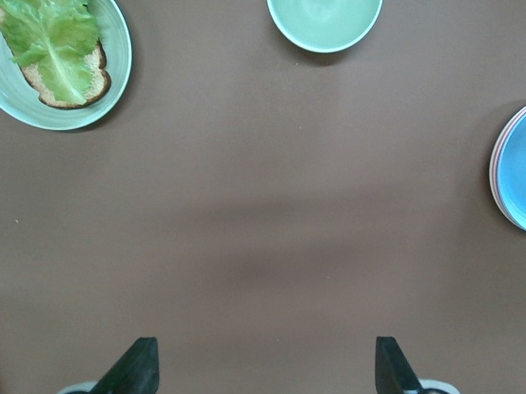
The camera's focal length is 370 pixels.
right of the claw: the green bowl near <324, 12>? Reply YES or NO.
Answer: YES
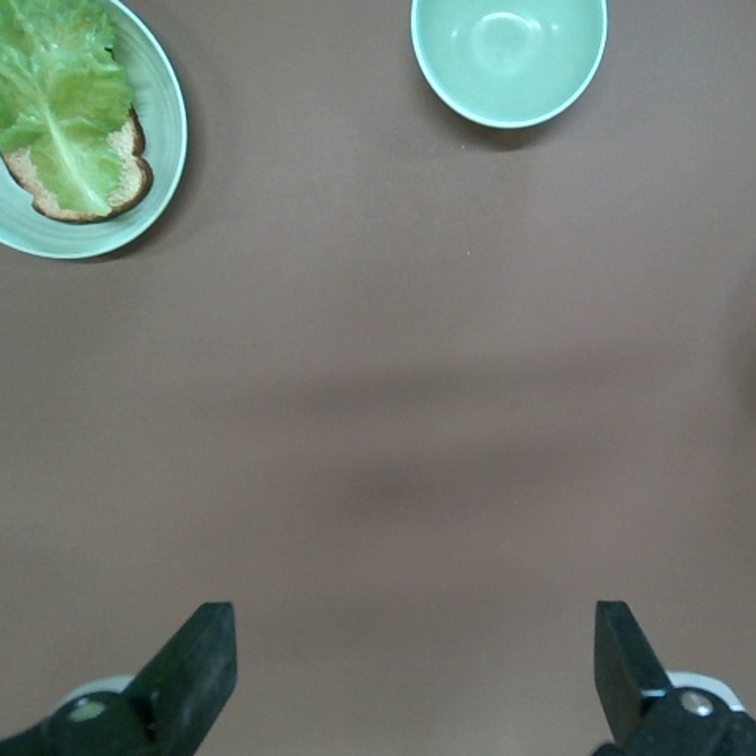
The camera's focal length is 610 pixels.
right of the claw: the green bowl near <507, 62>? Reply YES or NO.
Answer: YES
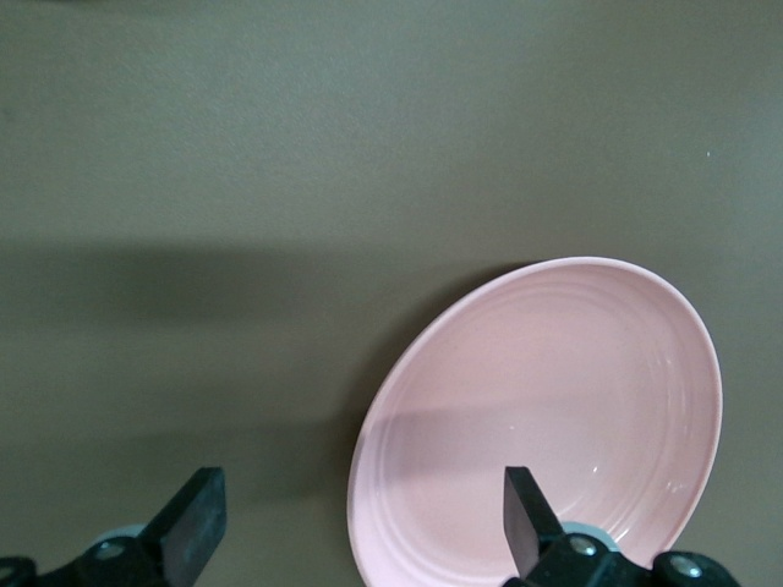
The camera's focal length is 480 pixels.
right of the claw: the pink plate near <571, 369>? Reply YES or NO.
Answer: YES
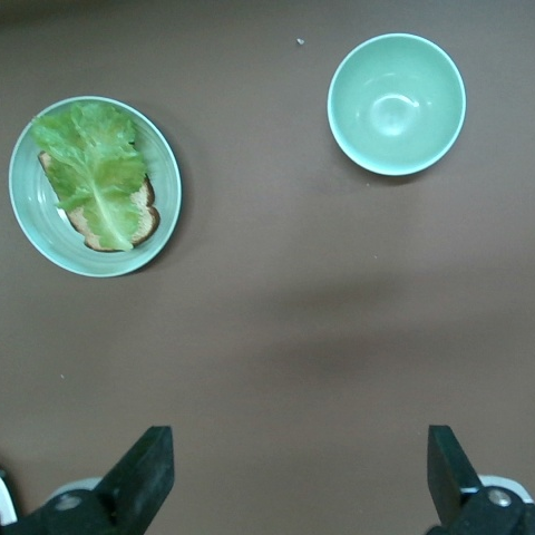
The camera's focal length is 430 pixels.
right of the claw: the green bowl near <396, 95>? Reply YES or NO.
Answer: YES
